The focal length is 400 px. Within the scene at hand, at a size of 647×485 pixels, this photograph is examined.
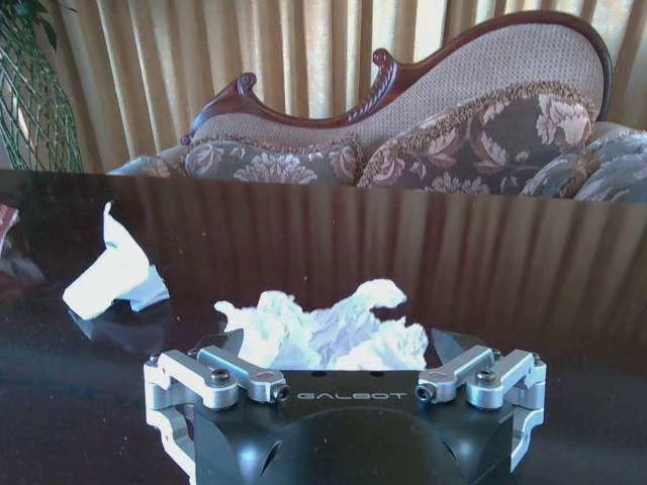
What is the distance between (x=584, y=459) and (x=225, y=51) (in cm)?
238.6

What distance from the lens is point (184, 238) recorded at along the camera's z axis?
391 millimetres

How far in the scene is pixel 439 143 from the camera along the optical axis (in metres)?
1.327

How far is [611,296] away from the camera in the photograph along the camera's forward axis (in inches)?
11.64

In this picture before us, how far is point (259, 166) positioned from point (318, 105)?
2.702ft

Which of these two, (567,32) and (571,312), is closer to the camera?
(571,312)

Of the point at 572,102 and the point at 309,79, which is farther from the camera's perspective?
the point at 309,79

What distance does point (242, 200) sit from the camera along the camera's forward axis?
1.581 feet

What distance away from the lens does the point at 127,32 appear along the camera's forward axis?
2.232m

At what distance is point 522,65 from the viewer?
135.2 cm

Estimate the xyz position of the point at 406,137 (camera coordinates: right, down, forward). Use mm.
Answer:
(306, -375, 1377)

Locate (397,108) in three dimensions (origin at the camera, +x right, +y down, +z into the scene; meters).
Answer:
(0.308, -0.536, 1.545)

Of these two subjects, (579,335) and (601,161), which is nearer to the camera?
(579,335)

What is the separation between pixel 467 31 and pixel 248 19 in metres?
1.177

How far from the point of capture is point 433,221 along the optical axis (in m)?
0.418

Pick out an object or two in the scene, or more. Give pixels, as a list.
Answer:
- crumpled paper (324, 336)

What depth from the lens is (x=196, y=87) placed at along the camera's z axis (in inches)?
90.38

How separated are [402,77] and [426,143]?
0.378 metres
